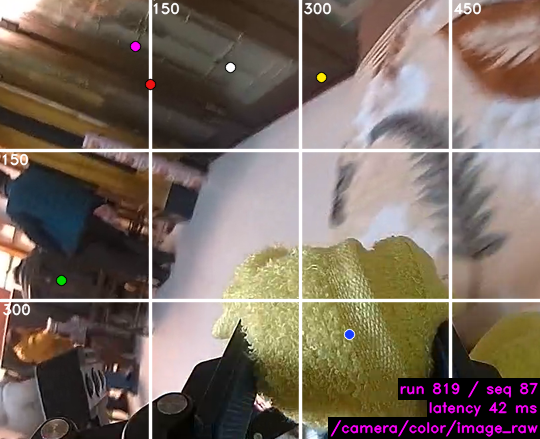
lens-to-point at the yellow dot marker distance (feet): 5.0
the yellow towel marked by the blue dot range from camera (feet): 0.3
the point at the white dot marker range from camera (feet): 5.4
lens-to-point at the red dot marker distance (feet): 6.5
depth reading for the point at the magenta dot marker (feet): 5.4
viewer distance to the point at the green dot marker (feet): 9.1
